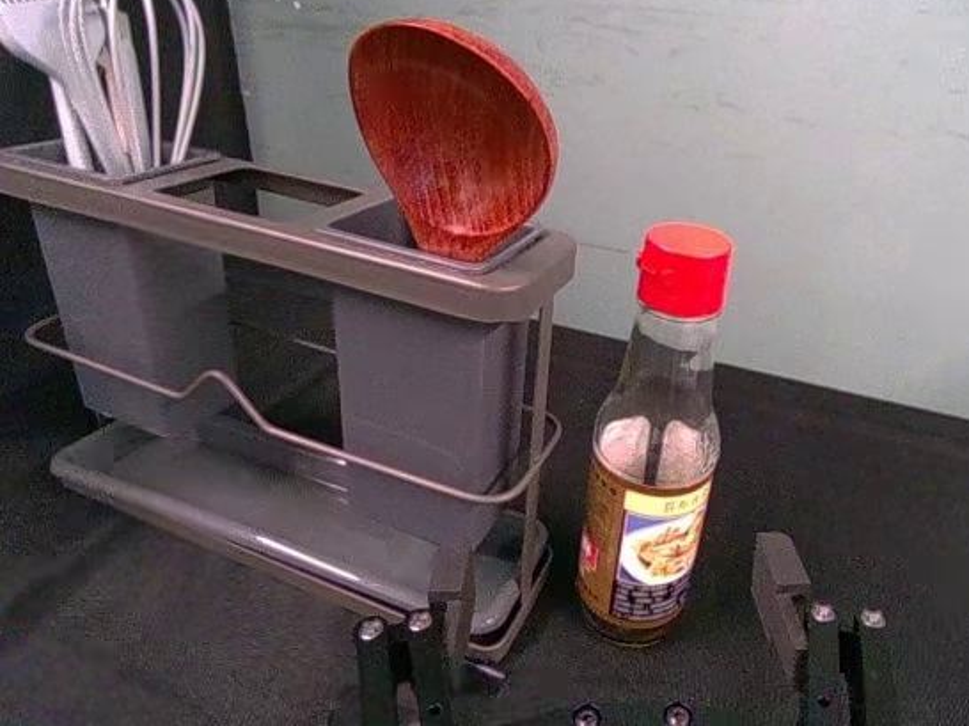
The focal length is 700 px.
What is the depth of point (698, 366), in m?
0.233
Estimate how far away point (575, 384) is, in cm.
46.5
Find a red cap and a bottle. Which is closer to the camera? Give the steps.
Red cap: at (684, 260), depth ≈ 21.3 cm
Bottle: at (657, 442), depth ≈ 24.2 cm
Compare the depths: 21.3 < 24.2
Closer: red cap
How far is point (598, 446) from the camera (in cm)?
25.7
